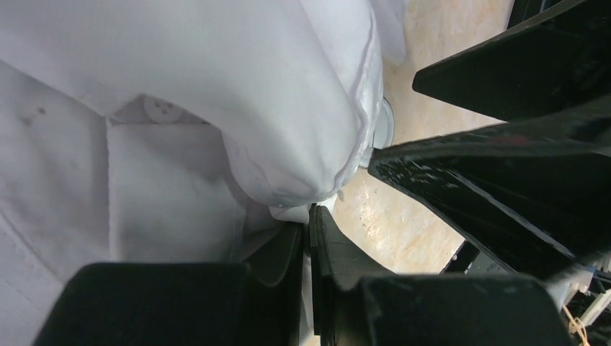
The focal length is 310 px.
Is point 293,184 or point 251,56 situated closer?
point 251,56

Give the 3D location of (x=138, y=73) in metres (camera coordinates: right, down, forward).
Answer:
(-0.047, -0.027, 0.084)

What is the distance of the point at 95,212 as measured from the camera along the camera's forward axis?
100 mm

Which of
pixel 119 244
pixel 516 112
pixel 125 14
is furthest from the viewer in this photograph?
pixel 516 112

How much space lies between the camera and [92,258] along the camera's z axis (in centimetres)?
10.2

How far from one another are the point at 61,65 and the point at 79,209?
0.043 metres

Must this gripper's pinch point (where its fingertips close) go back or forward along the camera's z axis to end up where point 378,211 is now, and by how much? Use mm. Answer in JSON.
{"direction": "forward", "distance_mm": 55}

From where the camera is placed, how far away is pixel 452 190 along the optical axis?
12.0 cm

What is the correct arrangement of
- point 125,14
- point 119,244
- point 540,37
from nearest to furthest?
1. point 125,14
2. point 119,244
3. point 540,37

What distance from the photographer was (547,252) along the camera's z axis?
0.361 feet

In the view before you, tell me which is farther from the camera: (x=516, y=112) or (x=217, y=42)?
(x=516, y=112)

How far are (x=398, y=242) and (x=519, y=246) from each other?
0.115 m

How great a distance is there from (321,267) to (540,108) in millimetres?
146

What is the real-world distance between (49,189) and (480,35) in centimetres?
28.7

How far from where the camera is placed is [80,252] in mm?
100

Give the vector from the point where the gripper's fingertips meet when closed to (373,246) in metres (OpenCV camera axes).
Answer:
(0.042, 0.030, 0.060)

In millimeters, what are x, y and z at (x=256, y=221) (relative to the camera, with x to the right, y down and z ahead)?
(-24, 21, 135)

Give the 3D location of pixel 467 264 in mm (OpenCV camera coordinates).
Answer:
(161, 94, 318)

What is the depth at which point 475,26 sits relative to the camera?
0.785 feet

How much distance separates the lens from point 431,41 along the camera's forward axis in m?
0.204

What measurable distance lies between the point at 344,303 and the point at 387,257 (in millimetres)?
188

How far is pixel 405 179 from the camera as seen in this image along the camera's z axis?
13.0 cm

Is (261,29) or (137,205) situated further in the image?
(137,205)

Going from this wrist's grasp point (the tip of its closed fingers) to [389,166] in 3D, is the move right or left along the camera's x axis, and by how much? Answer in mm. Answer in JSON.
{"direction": "right", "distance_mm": 33}

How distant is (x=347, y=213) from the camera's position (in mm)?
184

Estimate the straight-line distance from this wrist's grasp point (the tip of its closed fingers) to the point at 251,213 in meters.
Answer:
0.030

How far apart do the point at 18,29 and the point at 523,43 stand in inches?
7.14
